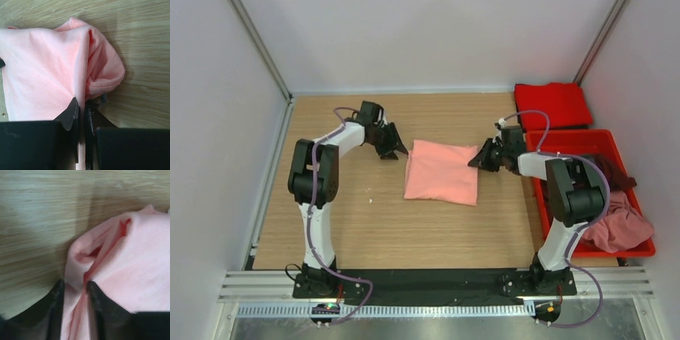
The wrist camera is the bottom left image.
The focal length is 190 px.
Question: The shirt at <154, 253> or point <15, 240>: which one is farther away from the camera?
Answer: The more distant is the shirt at <154, 253>.

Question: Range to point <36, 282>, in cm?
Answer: It's 13.4 centimeters away.

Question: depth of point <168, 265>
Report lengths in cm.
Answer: Estimated at 21.6 centimeters.

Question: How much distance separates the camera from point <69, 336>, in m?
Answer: Roughly 0.174 meters from the viewpoint.

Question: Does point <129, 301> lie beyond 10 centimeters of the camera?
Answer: yes

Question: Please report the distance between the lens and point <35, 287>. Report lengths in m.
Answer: Estimated at 0.136 meters.

